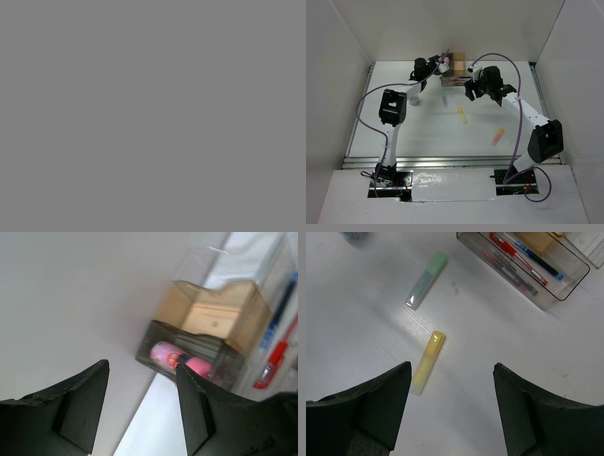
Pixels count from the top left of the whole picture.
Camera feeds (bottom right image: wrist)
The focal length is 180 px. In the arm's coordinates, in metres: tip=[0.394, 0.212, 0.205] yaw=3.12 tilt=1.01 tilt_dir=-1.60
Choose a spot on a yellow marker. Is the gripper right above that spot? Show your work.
Yellow marker: pixel (428, 360)
Where the gripper would land: (455, 367)
Offset right in the picture ≈ -0.048 m
Offset up in the picture ≈ 0.011 m
Picture right, in the arm's axes = (cos(yaw), sin(yaw)) = (cos(3.12), sin(3.12)) = (-1.000, 0.022)
Picture up, in the arm's axes = (-sin(yaw), cos(yaw)) = (-0.022, -1.000)
Move = offset right × picture right + offset up × picture up = -0.048 × (-1.000, 0.022) + 0.011 × (-0.022, -1.000) = (0.048, -0.012) m
New position = tip + move = (0.394, 0.212) + (0.048, -0.012) = (0.442, 0.200) m
Distance to move = √(0.048² + (-0.012)²) = 0.049 m
Lined up (within 0.02 m)? 0.049 ≥ 0.02, so no
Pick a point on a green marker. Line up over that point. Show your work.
Green marker: pixel (427, 280)
Where the gripper would land: (455, 367)
Offset right in the picture ≈ -0.052 m
Offset up in the picture ≈ 0.158 m
Picture right, in the arm's axes = (cos(yaw), sin(yaw)) = (cos(3.12), sin(3.12)) = (-1.000, 0.022)
Picture up, in the arm's axes = (-sin(yaw), cos(yaw)) = (-0.022, -1.000)
Move = offset right × picture right + offset up × picture up = -0.052 × (-1.000, 0.022) + 0.158 × (-0.022, -1.000) = (0.049, -0.159) m
New position = tip + move = (0.394, 0.212) + (0.049, -0.159) = (0.443, 0.053) m
Distance to move = √(0.049² + (-0.159)²) = 0.166 m
Lined up before the move (within 0.02 m)? 0.166 ≥ 0.02, so no
